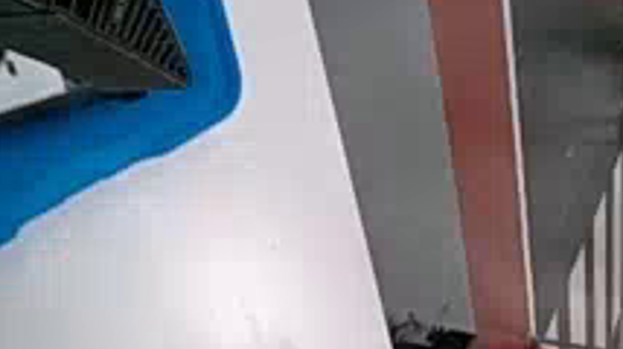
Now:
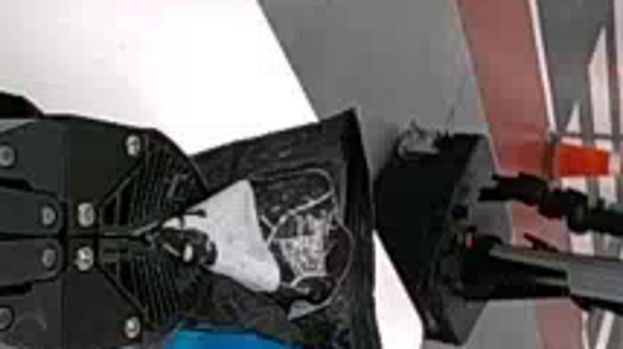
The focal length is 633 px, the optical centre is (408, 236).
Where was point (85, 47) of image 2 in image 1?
[251, 249]
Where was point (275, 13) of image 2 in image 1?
hidden
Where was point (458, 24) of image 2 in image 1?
[458, 230]
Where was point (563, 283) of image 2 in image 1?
out of view
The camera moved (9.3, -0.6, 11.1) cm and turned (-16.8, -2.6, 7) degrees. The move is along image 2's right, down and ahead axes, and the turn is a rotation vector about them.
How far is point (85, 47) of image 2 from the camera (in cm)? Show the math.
Match in image 1: (251, 249)
Lens distortion: small
Without the rotation = (251, 249) rotated by (16.8, 2.6, -7) degrees = (268, 78)
Shift in x = 268 - 85 = 183 px
Pixels from centre = 268 - 408 = -140 px
Depth = (focal length × move right - pixels from centre × move ahead) / shift = (633 × 9.3 - (-140) × 11.1) / 183 = (5886.9 - (-1554)) / 183 = 7440.9 / 183 = 40.7 cm
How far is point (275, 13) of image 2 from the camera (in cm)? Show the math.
Match in image 1: hidden, so can't triangulate
Depth ≈ 166.1 cm
